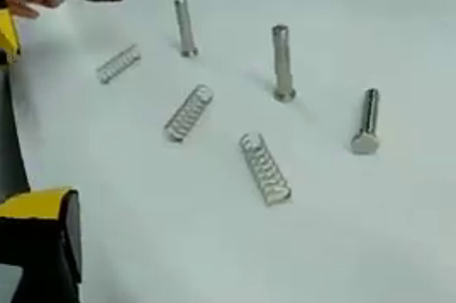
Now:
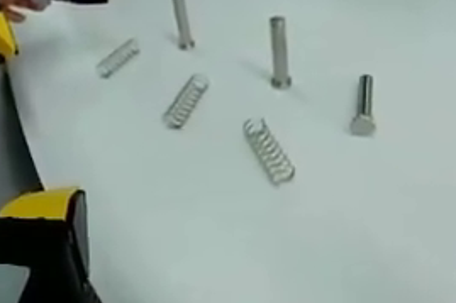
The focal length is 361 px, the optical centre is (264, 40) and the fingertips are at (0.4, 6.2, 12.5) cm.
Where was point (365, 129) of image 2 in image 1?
[368, 148]
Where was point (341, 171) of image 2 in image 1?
[340, 193]
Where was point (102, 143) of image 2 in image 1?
[99, 151]
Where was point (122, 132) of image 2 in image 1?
[120, 142]
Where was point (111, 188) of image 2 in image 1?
[104, 200]
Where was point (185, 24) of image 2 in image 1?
[188, 31]
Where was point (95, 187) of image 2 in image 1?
[91, 194]
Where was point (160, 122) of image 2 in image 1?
[160, 134]
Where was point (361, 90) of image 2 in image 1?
[366, 106]
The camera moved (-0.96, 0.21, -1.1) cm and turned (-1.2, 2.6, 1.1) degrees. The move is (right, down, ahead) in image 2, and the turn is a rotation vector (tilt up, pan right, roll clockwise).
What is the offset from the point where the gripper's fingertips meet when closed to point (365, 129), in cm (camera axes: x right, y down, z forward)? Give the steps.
Same point in image 1: (368, 148)
Lens distortion: too large to triangulate
Depth by eye ≈ 23.1 cm
Right of the camera ≈ 6.8 cm
Down from the camera ≈ 6.0 cm
Offset = (right, down, depth) - fingertips = (6.8, 6.0, 23.1) - (0.4, 6.2, 12.5) = (6.4, -0.2, 10.6) cm
Between the fingers? no
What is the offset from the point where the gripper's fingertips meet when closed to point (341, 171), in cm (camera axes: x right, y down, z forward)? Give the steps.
Same point in image 1: (340, 193)
Lens distortion: too large to triangulate
Depth by eye ≈ 20.4 cm
Right of the camera ≈ 4.6 cm
Down from the camera ≈ 7.9 cm
Offset = (right, down, depth) - fingertips = (4.6, 7.9, 20.4) - (0.4, 6.2, 12.5) = (4.2, 1.7, 7.9) cm
Between the fingers? no
